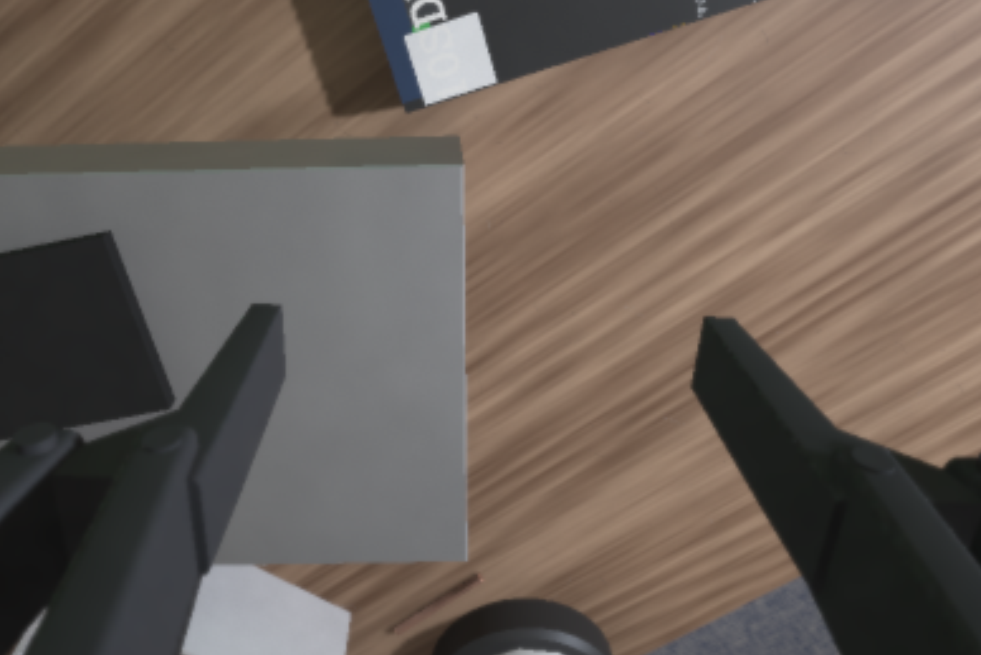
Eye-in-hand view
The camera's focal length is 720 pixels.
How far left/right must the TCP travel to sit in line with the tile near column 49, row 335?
Looks like 13.6 centimeters left.
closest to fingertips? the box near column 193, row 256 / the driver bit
Pretty sure it's the box.
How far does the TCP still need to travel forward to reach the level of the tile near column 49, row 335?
It's 9.3 centimeters.
